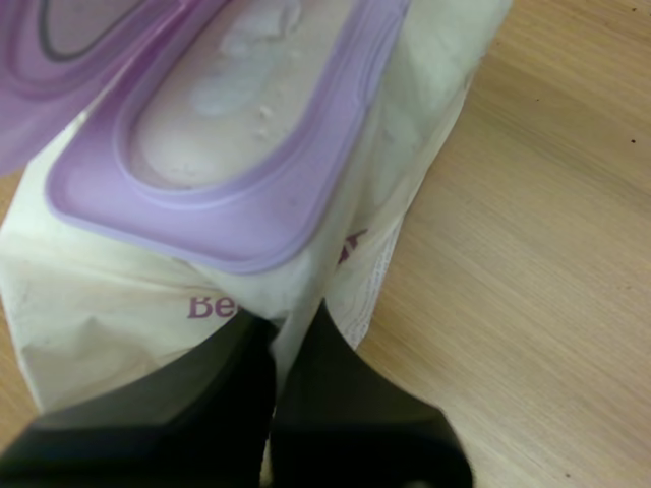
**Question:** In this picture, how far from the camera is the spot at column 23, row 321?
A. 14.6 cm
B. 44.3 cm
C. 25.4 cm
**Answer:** A

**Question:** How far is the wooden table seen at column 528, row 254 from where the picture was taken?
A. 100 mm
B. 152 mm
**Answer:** B

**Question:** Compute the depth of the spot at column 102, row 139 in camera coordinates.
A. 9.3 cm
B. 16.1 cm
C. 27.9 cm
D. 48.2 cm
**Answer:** B

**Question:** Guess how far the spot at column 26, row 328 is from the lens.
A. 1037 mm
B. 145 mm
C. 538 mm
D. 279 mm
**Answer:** B

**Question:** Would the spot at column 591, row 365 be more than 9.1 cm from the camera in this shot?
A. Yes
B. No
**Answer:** A

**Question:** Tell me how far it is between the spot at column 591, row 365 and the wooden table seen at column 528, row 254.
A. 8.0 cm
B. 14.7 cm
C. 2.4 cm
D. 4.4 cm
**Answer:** D

